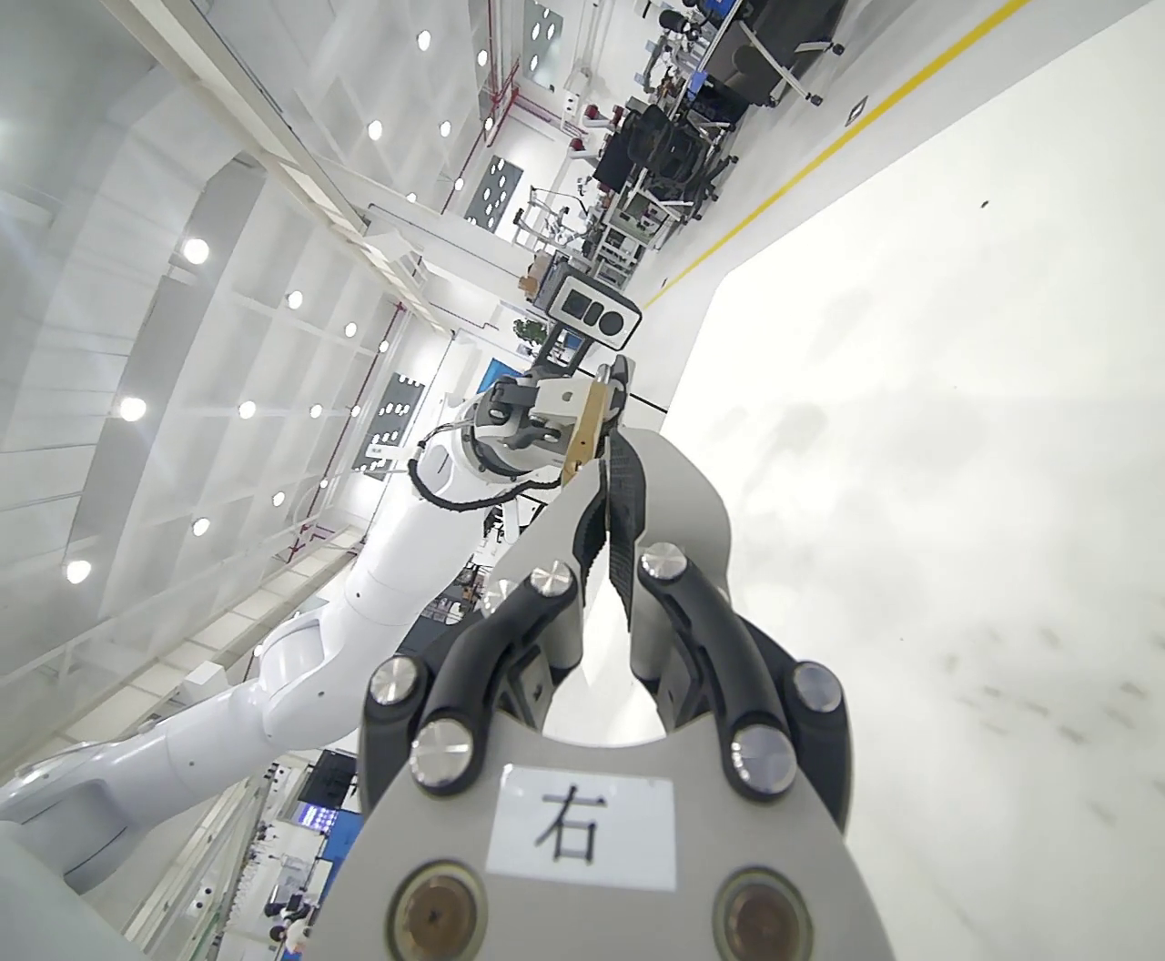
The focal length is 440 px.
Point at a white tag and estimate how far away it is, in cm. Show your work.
Pixel: (560, 825)
Edge pixels: (494, 820), (675, 836)
Size in pixels = √((675 − 494)² + (836 − 820)²) = 182 px
Real size ≈ 2.5 cm
Depth = focal length × real size / size in pixels = 440 × 2.5 / 182 = 6.0 cm
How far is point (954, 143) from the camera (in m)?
0.289
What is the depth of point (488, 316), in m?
6.462
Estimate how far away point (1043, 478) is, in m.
0.170
